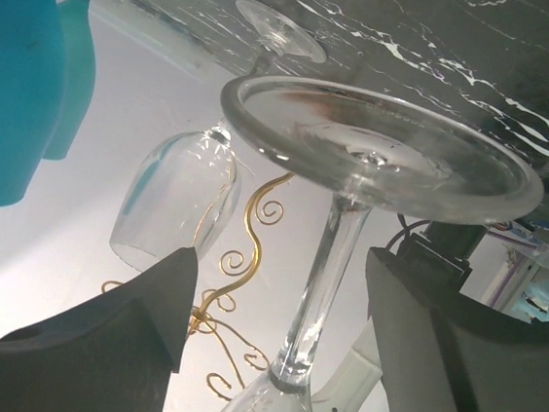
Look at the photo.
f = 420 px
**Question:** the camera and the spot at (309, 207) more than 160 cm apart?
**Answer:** No.

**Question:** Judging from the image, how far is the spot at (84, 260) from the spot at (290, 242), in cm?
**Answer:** 44.2

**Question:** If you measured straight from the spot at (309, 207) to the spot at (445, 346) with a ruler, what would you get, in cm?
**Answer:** 78.0

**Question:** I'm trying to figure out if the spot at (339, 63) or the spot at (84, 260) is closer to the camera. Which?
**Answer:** spot at (339, 63)

